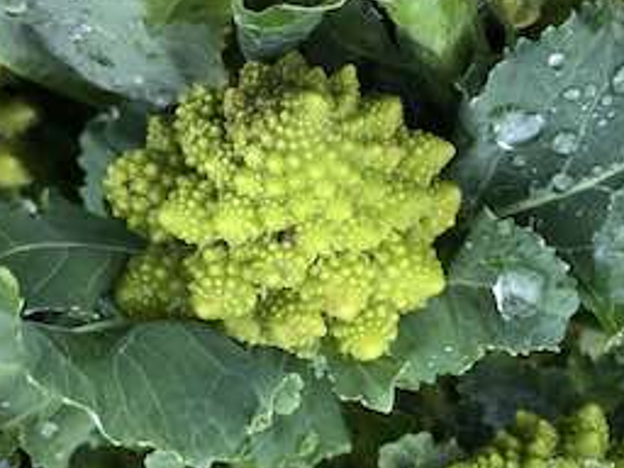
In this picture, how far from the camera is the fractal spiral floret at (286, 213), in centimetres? Around 52.0 cm.
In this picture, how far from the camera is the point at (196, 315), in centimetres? Around 54.5 cm.
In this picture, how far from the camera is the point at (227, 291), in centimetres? Around 53.1 cm.
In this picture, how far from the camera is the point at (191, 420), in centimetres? Around 52.6 cm.
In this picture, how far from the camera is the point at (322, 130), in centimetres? Around 52.2 cm.
